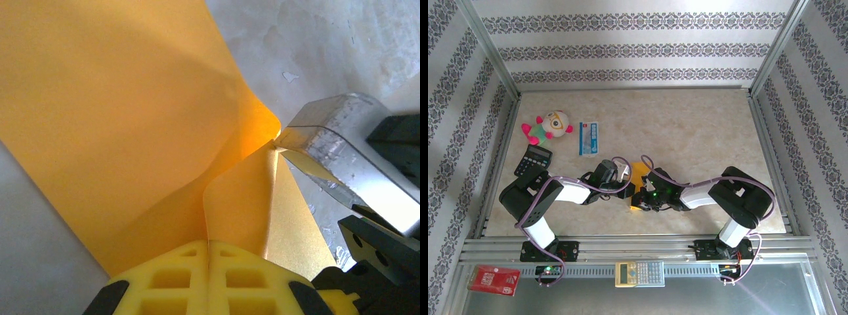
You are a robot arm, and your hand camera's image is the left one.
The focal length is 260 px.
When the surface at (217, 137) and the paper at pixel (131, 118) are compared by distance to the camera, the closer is the paper at pixel (131, 118).
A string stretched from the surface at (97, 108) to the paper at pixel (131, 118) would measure 0.4 in.
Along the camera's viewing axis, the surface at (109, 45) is 3.5 in out.
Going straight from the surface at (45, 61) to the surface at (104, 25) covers 1.0 in.
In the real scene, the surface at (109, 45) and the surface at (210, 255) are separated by 3.0 in, point to point.
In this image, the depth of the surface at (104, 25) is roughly 3.5 in.
